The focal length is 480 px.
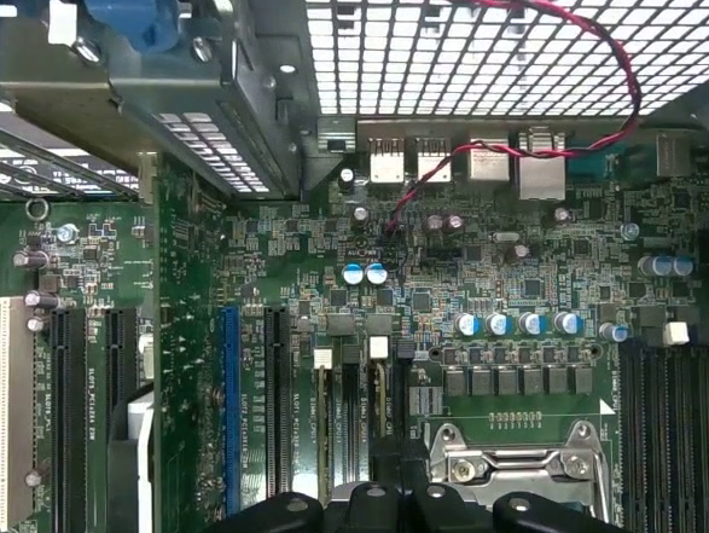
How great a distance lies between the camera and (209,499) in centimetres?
15.8

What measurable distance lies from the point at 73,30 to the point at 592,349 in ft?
0.650

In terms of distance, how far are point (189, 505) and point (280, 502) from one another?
0.051m

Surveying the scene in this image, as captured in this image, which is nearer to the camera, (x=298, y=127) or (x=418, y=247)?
(x=298, y=127)

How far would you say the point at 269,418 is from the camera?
187mm

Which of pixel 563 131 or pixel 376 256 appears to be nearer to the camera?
pixel 563 131

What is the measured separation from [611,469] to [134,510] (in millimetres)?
178

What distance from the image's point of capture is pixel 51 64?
0.282 ft

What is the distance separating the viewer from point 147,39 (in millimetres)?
80

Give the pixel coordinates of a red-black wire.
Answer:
[565,13]

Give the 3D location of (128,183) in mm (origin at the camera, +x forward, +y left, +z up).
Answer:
(170, 79, 29)

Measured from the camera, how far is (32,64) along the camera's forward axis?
3.39 inches

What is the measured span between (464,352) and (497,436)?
0.121 ft

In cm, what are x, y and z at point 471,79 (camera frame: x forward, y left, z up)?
(13.2, -3.2, 5.2)

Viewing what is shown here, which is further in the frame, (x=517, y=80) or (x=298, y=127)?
(x=298, y=127)

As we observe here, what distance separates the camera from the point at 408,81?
13.4 centimetres

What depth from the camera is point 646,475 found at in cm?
18.9

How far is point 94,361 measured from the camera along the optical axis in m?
0.191
